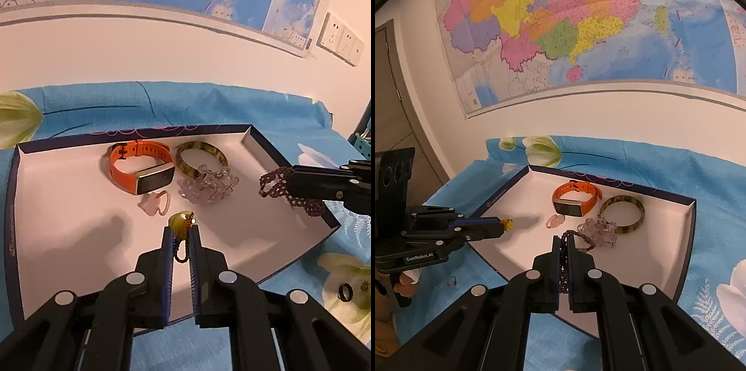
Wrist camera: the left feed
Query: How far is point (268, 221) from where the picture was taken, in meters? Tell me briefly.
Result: Point (268, 221) sits 0.232 m from the camera.
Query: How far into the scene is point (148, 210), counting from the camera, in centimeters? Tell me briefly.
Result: The distance between the lens and point (148, 210) is 20.2 cm.
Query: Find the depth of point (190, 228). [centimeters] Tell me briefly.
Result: The camera sees point (190, 228) at a depth of 12.2 cm.
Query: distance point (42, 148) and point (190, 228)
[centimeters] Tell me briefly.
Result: The vector from point (42, 148) to point (190, 228) has a length of 17.2 cm.
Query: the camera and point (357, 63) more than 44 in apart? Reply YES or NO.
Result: NO
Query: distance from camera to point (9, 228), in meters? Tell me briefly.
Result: Point (9, 228) has a depth from the camera of 0.128 m.
